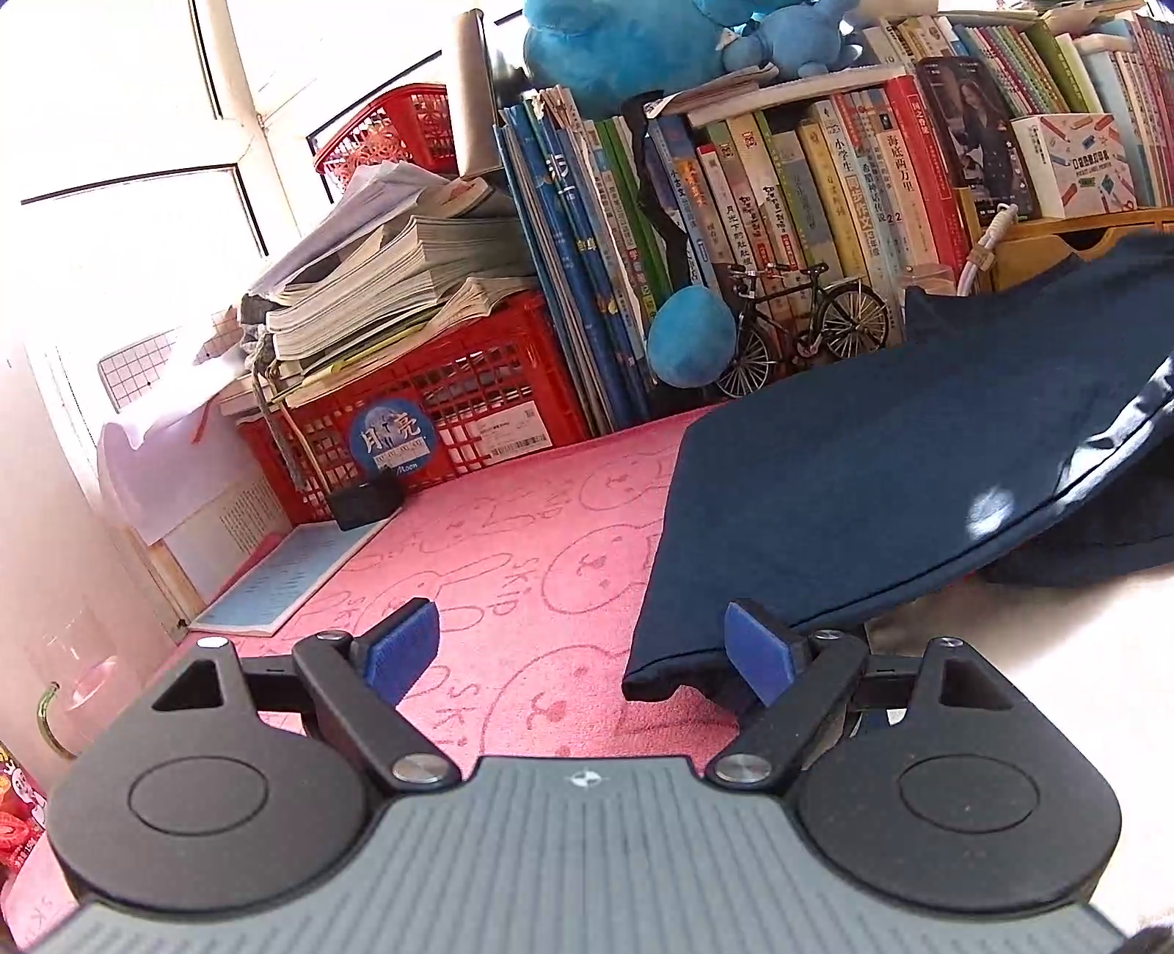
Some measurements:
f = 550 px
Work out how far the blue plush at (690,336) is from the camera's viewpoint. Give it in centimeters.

38.4

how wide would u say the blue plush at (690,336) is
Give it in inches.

2.6

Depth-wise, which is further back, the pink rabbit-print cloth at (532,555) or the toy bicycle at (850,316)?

toy bicycle

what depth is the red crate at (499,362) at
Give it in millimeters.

435

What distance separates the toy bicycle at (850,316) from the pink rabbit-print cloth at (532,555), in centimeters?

31.3

